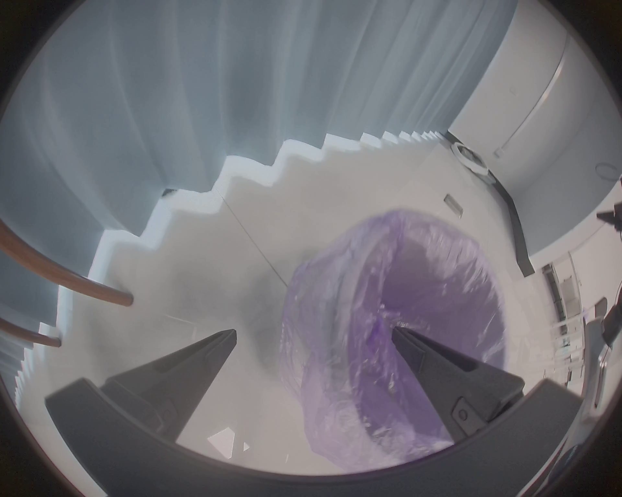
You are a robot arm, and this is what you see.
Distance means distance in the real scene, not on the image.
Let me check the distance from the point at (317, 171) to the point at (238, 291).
0.429 metres
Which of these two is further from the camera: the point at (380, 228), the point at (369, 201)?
the point at (369, 201)
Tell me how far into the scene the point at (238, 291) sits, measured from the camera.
0.306 metres
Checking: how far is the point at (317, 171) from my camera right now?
0.515 metres
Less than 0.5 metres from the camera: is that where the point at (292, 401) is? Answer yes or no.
yes
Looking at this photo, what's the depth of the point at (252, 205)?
0.405 metres
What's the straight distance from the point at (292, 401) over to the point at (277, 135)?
0.569 metres
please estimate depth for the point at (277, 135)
0.356 metres
